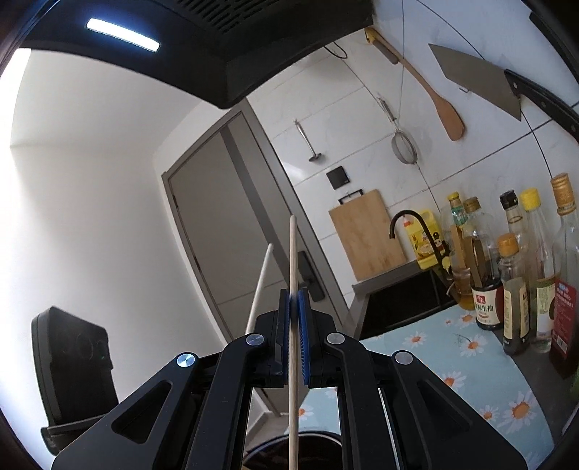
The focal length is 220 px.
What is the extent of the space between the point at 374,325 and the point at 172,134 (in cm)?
184.5

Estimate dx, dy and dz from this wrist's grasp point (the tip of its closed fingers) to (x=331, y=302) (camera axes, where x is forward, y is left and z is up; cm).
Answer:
(99.2, -22.0, -28.7)

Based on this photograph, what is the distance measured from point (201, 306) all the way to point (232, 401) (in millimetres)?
1632

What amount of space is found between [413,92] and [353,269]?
79.6cm

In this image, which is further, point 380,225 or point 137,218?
point 137,218

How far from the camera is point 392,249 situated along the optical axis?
0.936 metres

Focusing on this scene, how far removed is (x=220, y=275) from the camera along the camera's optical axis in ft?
4.634

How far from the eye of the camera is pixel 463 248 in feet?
1.227

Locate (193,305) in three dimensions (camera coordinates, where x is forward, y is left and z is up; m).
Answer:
(1.435, 0.677, -0.461)

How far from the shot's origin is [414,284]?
2.750 ft

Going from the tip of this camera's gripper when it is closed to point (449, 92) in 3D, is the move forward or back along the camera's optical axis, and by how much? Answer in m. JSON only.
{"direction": "forward", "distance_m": 0.146}

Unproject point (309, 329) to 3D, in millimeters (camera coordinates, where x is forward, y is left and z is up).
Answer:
(87, -9, -37)

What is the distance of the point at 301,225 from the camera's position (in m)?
1.134

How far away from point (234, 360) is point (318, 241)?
1.053 m

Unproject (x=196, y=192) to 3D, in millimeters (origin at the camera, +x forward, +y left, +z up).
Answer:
(1418, 636, 332)

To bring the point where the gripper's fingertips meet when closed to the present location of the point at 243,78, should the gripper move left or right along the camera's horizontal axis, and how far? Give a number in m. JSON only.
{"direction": "left", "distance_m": 0.105}

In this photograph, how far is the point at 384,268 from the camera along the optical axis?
3.139 feet

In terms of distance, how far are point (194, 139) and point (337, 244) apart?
120.0 centimetres

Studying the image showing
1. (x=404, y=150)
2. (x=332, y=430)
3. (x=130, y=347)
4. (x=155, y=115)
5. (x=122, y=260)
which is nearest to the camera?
(x=332, y=430)

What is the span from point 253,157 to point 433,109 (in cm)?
99.9

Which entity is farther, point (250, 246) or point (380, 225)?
point (250, 246)

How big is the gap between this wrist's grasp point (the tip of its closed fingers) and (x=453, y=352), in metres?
0.401

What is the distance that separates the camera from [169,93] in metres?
1.097

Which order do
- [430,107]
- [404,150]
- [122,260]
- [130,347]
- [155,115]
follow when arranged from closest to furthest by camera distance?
[430,107] → [404,150] → [130,347] → [122,260] → [155,115]

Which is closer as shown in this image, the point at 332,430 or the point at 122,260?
the point at 332,430

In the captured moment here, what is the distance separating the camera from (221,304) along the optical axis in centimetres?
144.6

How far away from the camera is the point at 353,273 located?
1049 millimetres
